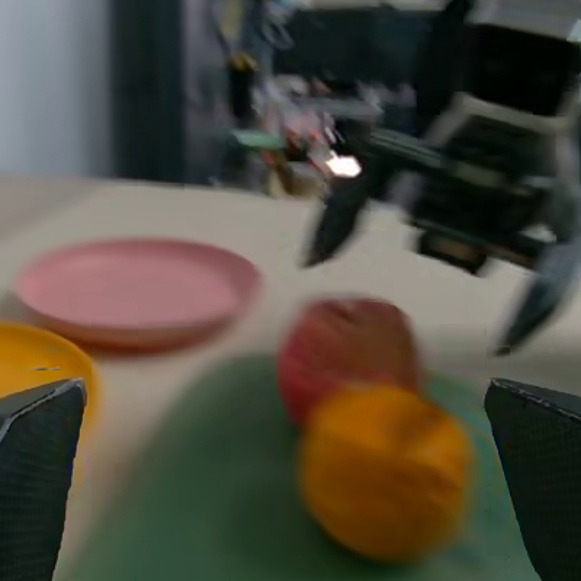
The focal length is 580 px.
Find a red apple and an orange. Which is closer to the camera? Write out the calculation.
Red apple: at (349, 340), depth ≈ 27.3 cm
Orange: at (384, 456), depth ≈ 20.9 cm
Comparison: 20.9 < 27.3
Answer: orange
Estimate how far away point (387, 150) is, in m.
0.24
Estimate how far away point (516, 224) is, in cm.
24.1
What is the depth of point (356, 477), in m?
0.21
